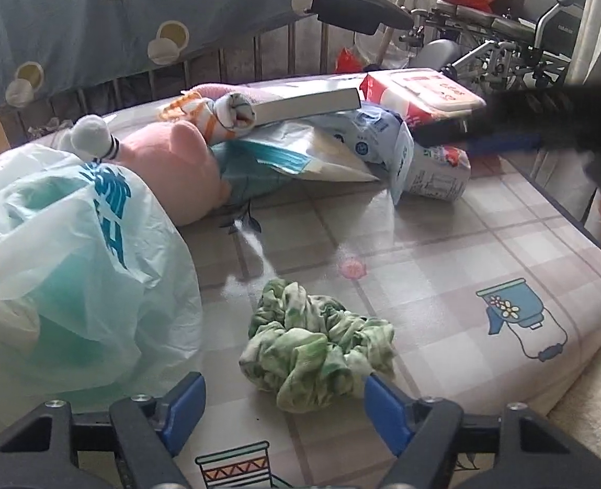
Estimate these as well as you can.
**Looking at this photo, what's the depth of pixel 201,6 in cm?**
122.1 cm

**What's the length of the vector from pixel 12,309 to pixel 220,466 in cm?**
12.3 cm

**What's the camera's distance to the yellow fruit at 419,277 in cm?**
not visible

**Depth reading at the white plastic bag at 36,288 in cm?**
11.8 cm

